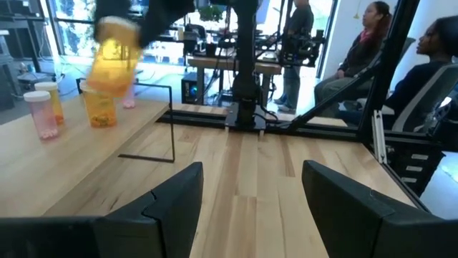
you need to point at the large orange bottle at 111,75 - up or down in your camera picture?
up
Tell me whether the large orange bottle is left or right of the end effector.
left
Distance from the end of the fingers to the white cap at 39,96, please. No need to be exact.
32cm
